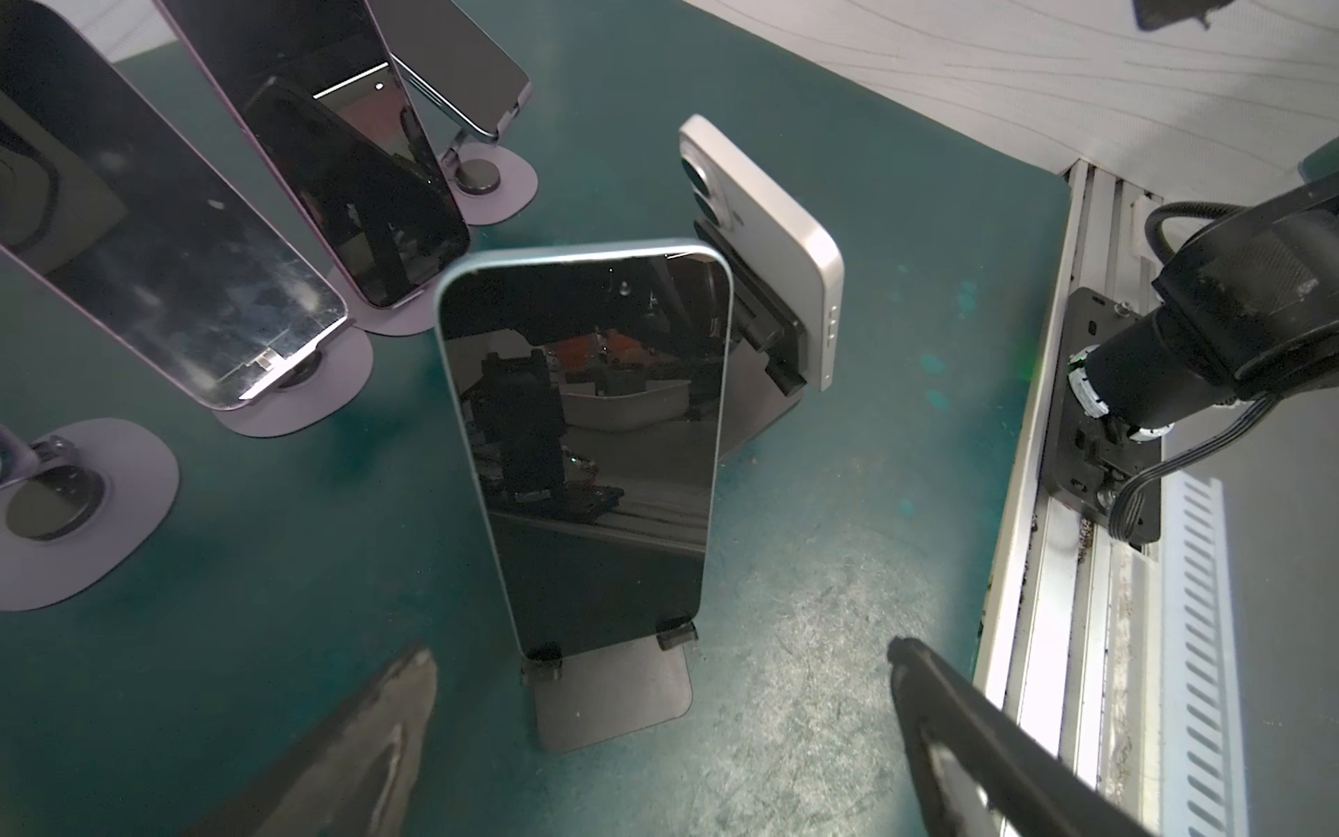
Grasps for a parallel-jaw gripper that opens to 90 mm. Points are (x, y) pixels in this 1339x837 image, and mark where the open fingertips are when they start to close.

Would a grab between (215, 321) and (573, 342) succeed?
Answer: No

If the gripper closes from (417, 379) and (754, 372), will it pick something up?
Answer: Yes

